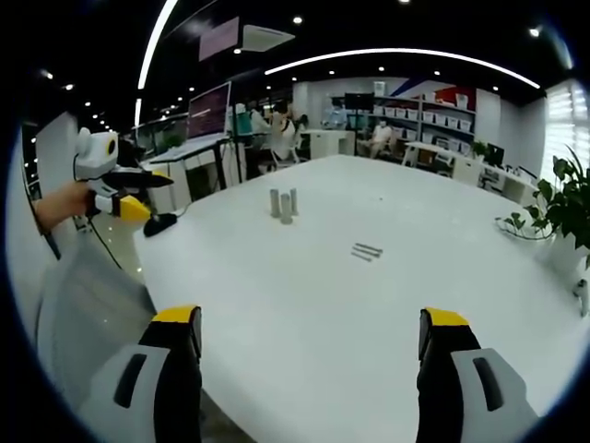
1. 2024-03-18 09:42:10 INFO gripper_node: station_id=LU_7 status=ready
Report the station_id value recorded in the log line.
LU_7
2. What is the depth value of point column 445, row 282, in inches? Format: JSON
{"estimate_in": 9.8}
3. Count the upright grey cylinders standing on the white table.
Three
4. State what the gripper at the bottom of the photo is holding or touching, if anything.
The gripper is holding nothing; its jaws are open and empty.
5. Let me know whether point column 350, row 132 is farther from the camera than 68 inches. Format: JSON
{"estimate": true}
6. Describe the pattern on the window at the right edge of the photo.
Horizontal stripes, like blinds
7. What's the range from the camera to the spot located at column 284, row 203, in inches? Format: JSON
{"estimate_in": 16.4}
